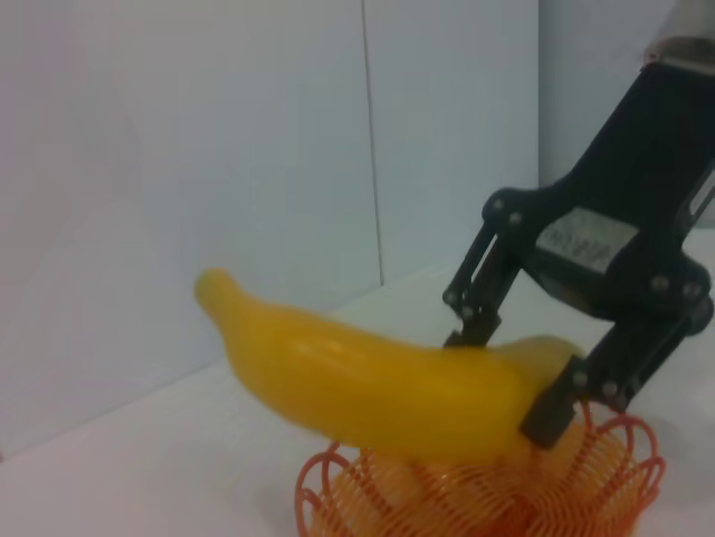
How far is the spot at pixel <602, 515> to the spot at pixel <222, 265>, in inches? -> 12.8 inches
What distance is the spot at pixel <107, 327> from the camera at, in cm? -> 45.8 centimeters
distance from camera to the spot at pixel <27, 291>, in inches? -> 16.3 inches
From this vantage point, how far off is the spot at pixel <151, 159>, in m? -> 0.463 meters
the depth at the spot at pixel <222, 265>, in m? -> 0.524 meters
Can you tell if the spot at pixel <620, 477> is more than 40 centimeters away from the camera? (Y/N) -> N
